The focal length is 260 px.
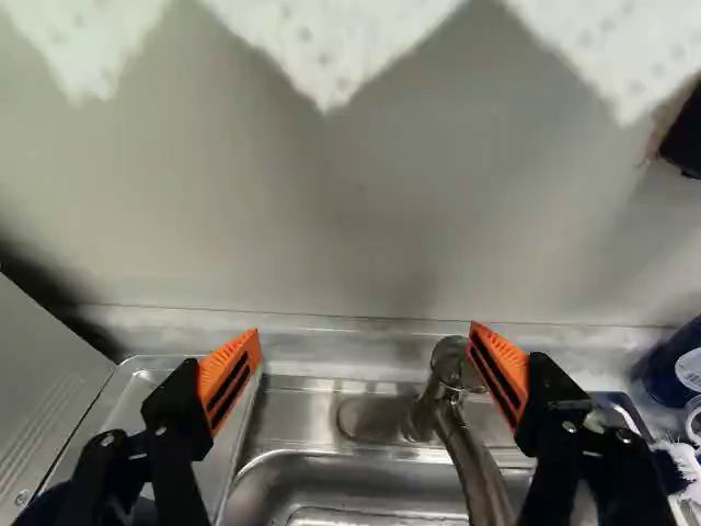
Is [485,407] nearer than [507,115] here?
No

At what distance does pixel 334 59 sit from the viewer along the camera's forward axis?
0.598 ft

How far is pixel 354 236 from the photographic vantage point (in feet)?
0.946

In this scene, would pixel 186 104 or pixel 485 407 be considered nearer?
pixel 186 104

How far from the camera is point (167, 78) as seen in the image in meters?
0.193

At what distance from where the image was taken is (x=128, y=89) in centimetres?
19.9

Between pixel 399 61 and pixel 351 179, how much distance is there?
94 millimetres

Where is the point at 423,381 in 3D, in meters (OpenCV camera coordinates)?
(0.100, 0.172, 0.416)

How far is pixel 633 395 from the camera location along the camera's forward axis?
1.282 feet

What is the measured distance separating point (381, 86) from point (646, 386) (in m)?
0.543

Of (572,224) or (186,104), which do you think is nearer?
(186,104)

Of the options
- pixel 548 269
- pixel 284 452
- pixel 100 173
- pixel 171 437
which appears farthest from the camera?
pixel 284 452

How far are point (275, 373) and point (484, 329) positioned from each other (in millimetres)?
369

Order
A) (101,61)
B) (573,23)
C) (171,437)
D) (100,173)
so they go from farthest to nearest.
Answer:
(100,173), (101,61), (573,23), (171,437)

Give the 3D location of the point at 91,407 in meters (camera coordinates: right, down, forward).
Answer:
(-0.382, 0.189, 0.361)

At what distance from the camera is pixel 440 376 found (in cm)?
25.6

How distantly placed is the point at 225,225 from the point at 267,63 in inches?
6.45

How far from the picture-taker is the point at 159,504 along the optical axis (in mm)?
80

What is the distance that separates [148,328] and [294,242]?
28.8 cm

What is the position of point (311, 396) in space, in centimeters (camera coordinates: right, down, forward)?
(-7.5, 18.8, 40.2)

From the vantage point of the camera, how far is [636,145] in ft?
0.684

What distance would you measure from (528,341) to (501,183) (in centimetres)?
24.7

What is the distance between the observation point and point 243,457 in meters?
0.345
